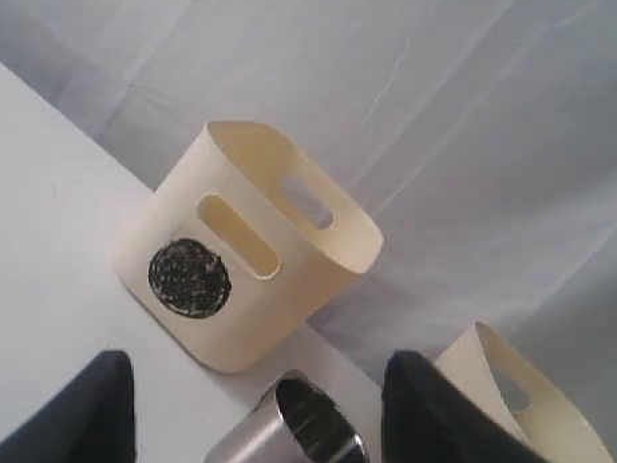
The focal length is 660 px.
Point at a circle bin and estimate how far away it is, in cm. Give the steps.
Location: (222, 257)
Opposite edges: (170, 174), (310, 314)
Size in pixels = sqrt((310 - 170)^2 + (314 - 174)^2) = 198 px
Actual size ≈ 15.4 cm
Depth = focal length * actual size / size in pixels = 660 * 15.4 / 198 = 51.3 cm
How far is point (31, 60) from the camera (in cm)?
78.2
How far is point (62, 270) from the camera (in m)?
0.50
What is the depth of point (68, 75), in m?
0.78
